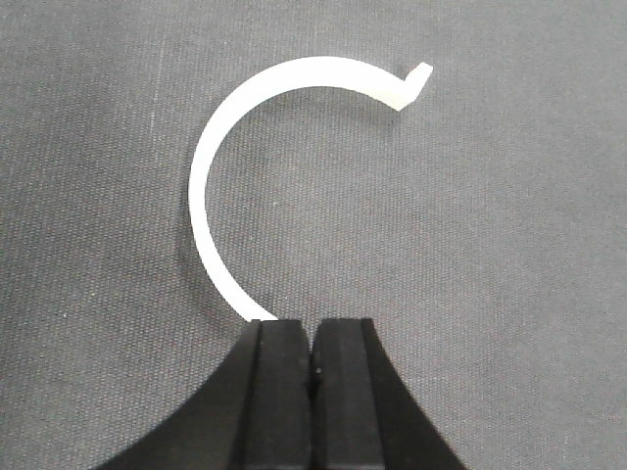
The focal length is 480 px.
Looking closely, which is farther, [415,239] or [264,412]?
[415,239]

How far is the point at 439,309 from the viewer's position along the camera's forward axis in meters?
0.279

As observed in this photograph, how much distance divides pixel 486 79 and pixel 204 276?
0.214m

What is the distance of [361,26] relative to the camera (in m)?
0.301

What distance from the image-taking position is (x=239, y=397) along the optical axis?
0.261ft

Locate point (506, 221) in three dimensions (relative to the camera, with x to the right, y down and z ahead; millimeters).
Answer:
(125, 5, 297)

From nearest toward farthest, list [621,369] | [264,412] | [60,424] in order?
[264,412] → [60,424] → [621,369]

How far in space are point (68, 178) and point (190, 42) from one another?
101mm

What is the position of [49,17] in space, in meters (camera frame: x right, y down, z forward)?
(-0.136, -0.106, 0.266)

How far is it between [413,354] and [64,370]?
180 millimetres

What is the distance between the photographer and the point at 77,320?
0.786 feet

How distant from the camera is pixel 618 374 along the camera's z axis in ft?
0.963

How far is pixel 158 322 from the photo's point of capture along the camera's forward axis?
0.245 m

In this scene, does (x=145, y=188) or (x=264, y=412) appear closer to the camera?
(x=264, y=412)

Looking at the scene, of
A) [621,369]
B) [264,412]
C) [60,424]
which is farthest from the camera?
[621,369]

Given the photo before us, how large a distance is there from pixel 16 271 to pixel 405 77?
0.240m

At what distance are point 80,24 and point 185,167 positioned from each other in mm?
98

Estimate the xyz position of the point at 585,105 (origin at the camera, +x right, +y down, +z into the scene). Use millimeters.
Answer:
(188, -71, 324)

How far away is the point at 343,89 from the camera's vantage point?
11.50 inches

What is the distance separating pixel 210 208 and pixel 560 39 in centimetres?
26.0

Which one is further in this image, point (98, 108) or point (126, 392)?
point (98, 108)

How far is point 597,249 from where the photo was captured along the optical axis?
1.005 ft

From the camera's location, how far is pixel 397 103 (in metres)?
0.290
